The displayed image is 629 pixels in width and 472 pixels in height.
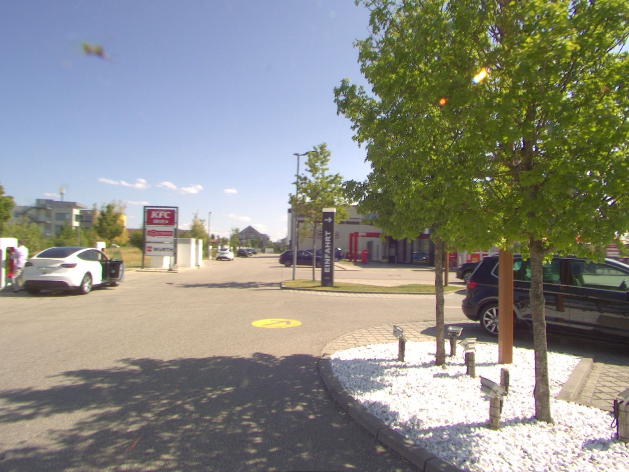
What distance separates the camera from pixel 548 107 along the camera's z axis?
247 centimetres

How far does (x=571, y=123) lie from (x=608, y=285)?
5.01m

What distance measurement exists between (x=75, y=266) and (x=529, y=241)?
13906 millimetres

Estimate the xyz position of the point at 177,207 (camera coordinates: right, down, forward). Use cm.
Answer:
(-976, -194, 2721)

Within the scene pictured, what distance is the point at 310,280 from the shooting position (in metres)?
19.3

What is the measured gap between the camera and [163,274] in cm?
2395

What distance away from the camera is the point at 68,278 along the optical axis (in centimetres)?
1269

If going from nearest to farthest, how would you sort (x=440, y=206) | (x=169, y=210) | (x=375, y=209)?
(x=440, y=206) < (x=375, y=209) < (x=169, y=210)

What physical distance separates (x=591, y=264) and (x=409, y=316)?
255 inches

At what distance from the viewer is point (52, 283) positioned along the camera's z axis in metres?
12.5

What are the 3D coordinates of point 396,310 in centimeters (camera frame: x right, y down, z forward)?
(220, 193, 1039)

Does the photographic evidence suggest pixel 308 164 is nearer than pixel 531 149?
No

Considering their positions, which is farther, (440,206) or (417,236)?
(417,236)

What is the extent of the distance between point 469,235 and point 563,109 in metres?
1.11

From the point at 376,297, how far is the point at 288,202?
668cm

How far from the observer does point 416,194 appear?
3.39 m

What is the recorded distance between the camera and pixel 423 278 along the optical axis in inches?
937

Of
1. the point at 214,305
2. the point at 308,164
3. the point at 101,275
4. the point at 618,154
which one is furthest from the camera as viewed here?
the point at 308,164

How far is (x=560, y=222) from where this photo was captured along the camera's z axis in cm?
297

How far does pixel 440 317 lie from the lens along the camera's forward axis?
372 inches

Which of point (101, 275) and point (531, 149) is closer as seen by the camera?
point (531, 149)

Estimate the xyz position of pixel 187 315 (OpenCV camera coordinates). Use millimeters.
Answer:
(-2995, 1796, 8975)

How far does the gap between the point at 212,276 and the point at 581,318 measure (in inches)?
730
